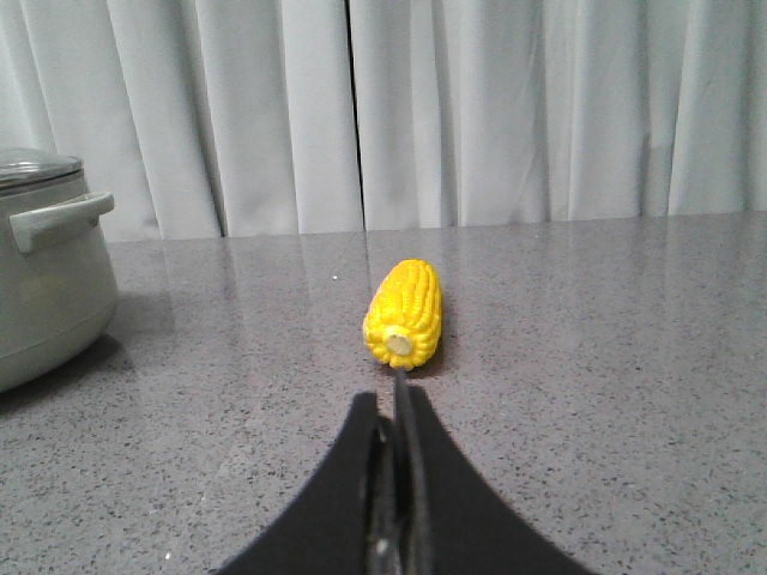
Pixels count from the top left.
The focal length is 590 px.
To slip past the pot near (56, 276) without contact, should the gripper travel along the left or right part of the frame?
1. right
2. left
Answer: 1
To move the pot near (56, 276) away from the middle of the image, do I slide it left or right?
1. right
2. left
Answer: 2
